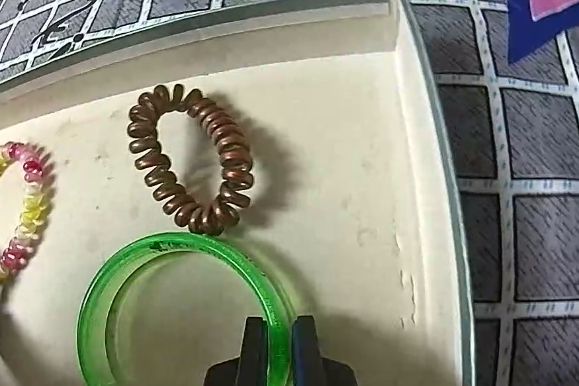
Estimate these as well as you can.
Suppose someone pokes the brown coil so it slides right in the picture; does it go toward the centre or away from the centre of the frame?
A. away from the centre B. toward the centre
B

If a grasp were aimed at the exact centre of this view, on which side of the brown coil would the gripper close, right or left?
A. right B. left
A

